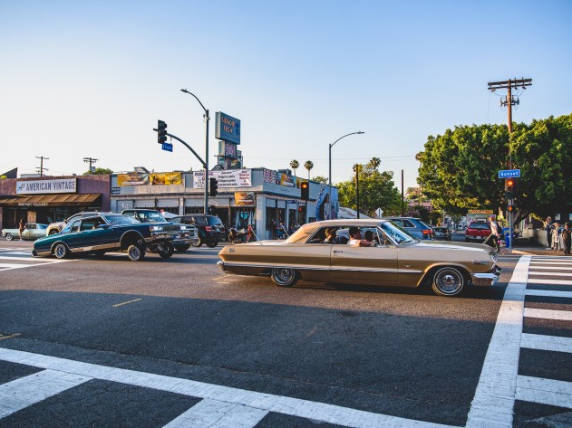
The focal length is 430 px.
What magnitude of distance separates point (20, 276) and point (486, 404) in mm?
11108

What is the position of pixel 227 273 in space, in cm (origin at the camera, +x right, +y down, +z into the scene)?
(-144, 146, 1043)

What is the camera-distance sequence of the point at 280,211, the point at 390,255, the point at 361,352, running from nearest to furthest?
the point at 361,352
the point at 390,255
the point at 280,211

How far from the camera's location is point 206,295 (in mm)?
8282

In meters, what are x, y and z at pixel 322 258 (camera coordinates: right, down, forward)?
(0.72, 0.89, 8.61)

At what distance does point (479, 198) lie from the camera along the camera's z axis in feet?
111

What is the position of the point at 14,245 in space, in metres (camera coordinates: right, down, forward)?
(-14.15, 1.65, 22.02)

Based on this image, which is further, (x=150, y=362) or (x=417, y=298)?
(x=417, y=298)

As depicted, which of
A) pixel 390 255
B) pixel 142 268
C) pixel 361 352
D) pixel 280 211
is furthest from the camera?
pixel 280 211

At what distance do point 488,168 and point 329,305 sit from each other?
1145 inches

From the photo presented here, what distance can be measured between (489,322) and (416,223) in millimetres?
12300

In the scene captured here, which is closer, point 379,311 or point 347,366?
point 347,366

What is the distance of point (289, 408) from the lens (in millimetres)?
3527

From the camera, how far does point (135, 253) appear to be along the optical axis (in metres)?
14.1

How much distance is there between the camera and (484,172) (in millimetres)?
32074

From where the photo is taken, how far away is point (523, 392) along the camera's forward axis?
390cm

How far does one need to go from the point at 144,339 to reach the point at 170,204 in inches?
1215

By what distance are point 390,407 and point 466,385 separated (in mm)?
954

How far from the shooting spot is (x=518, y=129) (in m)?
31.7

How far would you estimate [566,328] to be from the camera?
6.01 metres

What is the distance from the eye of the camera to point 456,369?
444 centimetres

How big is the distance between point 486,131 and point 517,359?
30824mm
